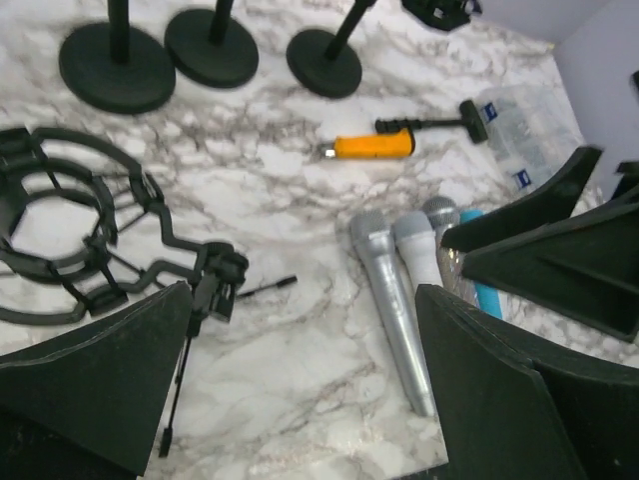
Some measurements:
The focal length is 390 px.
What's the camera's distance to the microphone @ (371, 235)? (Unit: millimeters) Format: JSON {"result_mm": 433}
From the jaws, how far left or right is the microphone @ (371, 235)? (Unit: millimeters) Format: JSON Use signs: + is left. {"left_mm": -61}
